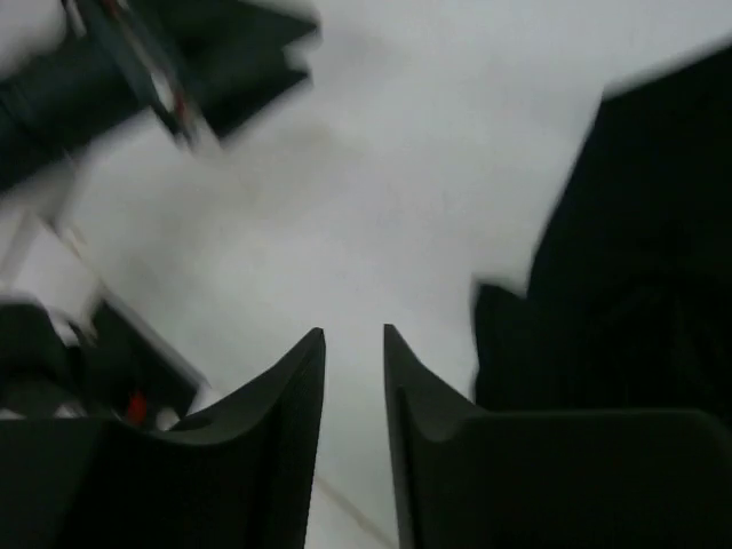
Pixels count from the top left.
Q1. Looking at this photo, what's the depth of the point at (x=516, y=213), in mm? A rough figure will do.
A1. 290

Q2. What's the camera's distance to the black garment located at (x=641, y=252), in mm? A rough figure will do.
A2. 246

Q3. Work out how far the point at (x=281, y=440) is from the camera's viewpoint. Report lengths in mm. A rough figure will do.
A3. 82

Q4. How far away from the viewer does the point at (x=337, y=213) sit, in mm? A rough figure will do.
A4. 358

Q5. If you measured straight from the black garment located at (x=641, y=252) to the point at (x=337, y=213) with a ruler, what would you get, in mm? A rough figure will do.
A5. 211

